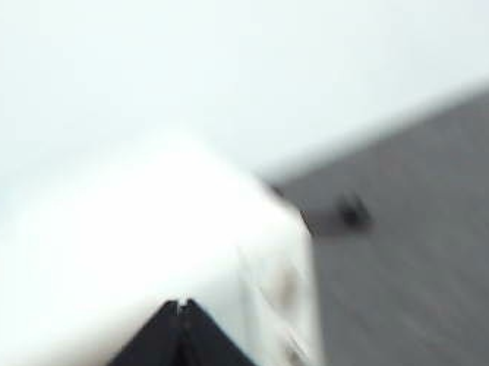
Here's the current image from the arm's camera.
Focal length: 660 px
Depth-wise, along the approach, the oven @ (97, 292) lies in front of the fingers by 14in.
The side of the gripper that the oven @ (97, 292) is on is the left.
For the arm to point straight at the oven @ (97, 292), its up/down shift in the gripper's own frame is 7in down.
